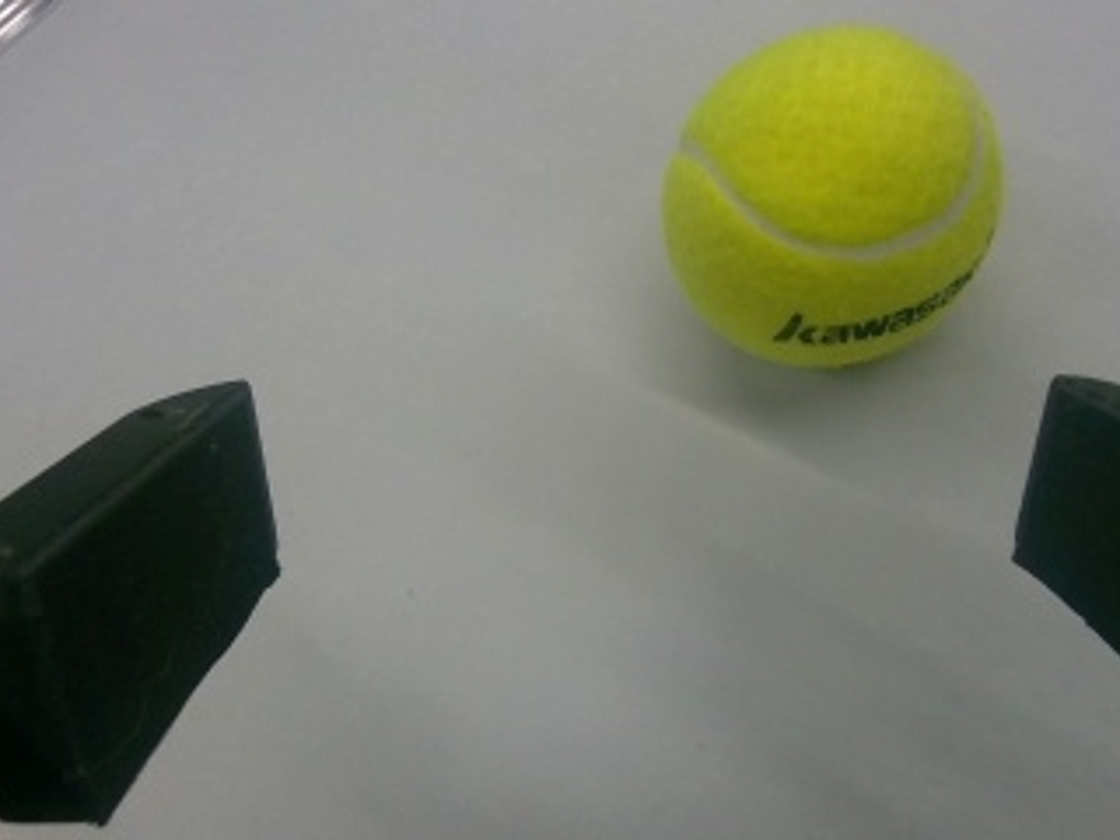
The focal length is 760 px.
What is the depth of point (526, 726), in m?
0.156
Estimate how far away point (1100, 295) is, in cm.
17.0
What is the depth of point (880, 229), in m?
0.128
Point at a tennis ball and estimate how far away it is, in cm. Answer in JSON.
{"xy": [834, 169], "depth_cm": 12.6}
